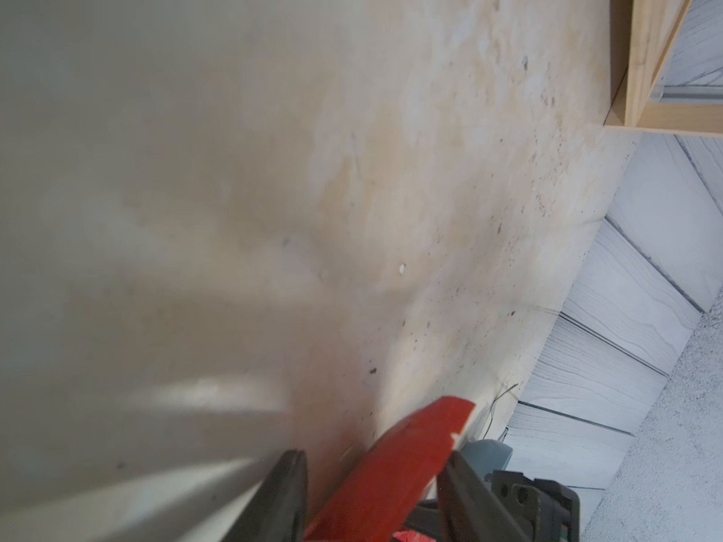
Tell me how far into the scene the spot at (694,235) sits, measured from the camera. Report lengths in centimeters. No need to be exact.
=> 55 cm
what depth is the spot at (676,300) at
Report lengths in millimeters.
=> 561 mm
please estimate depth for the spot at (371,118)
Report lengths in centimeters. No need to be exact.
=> 7 cm
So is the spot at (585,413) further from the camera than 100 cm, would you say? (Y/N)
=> N
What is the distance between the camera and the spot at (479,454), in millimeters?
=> 325 mm
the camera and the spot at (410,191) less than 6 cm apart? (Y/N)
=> N
